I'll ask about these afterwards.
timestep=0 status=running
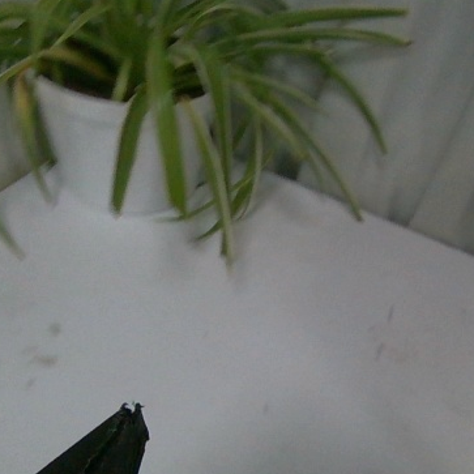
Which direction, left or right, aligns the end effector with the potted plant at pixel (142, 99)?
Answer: Looks like left.
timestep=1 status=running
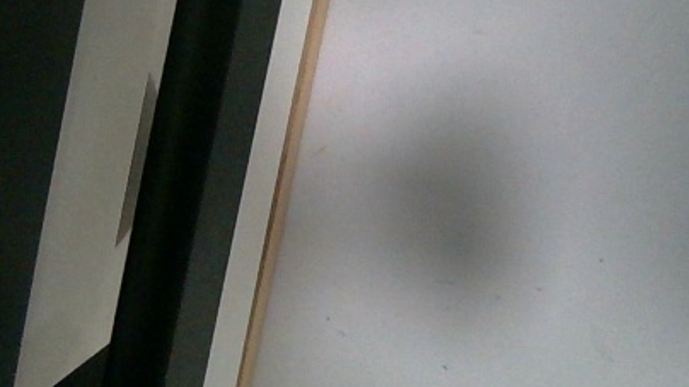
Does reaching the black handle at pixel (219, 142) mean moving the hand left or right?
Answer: The answer is left.
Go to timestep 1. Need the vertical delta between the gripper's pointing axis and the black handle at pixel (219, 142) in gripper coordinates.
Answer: Looks like 3.8 centimeters up.
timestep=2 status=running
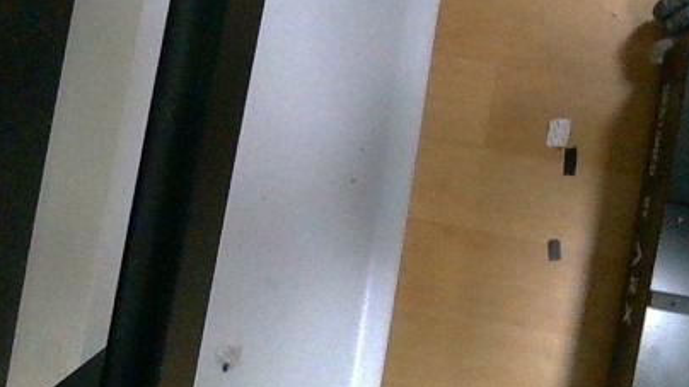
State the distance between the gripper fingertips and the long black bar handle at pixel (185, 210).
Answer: About 4.4 centimeters straight-line.
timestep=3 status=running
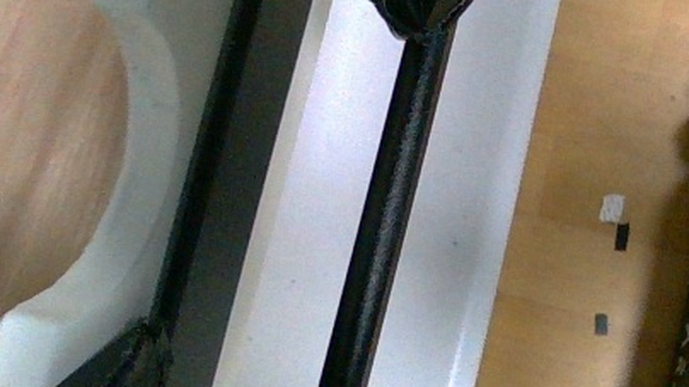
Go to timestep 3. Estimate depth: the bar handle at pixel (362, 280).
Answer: Roughly 11.6 centimeters from the viewpoint.
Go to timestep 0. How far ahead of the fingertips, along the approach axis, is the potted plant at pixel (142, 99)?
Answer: Approx. 32.2 centimeters.
